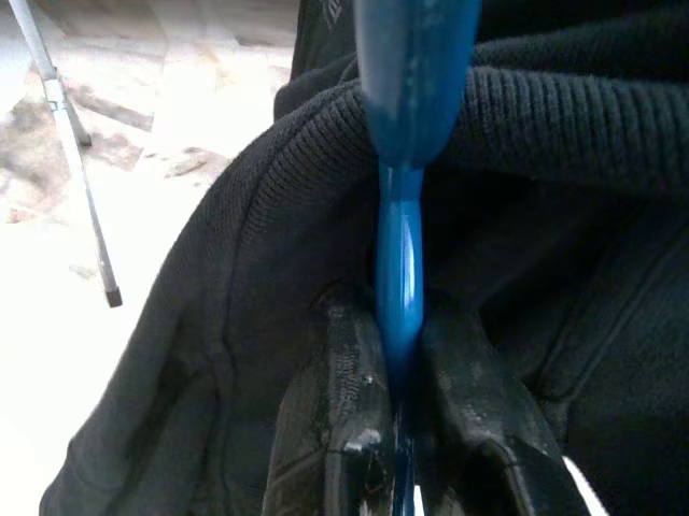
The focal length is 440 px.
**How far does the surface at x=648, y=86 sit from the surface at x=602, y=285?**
4.2 centimetres

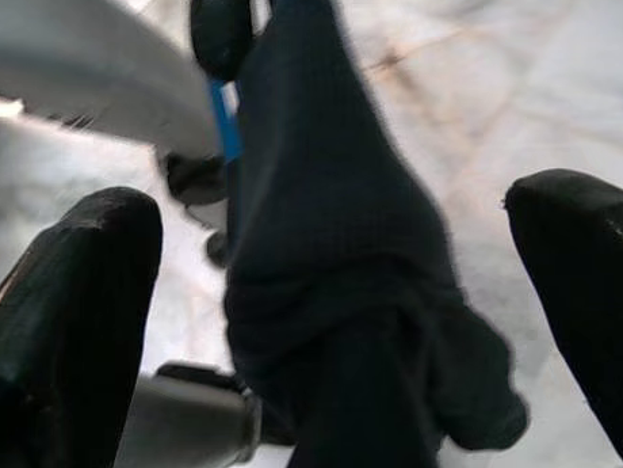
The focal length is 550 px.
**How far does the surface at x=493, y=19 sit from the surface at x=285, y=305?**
97.8 centimetres

